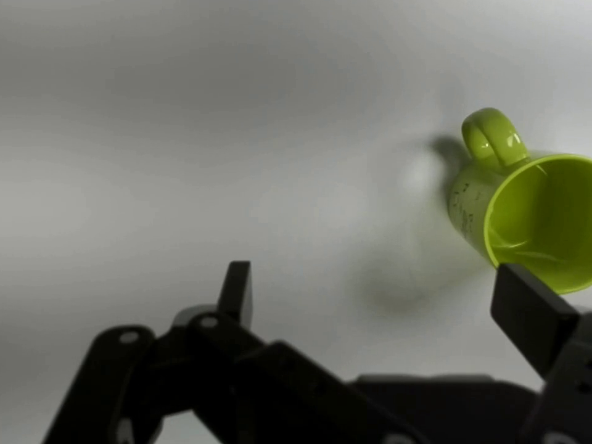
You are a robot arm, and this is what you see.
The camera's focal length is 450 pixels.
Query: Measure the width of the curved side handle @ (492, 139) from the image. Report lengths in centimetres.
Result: About 3.3 centimetres.
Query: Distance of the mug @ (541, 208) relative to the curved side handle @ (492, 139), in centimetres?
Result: About 8.7 centimetres.
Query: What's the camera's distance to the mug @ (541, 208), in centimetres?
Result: About 33.2 centimetres.
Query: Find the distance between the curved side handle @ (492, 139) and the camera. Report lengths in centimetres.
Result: About 28.2 centimetres.
